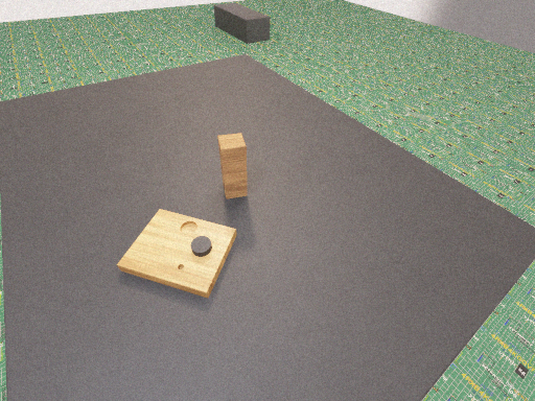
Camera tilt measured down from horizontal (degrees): 47 deg
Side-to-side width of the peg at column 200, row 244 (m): 0.02 m
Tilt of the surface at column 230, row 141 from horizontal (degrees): 0 deg
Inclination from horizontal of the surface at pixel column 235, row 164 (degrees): 90 deg
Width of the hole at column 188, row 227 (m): 0.02 m
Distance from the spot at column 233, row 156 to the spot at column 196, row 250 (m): 0.11 m
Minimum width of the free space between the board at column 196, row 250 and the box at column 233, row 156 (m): 0.05 m
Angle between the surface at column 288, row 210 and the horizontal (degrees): 0 deg
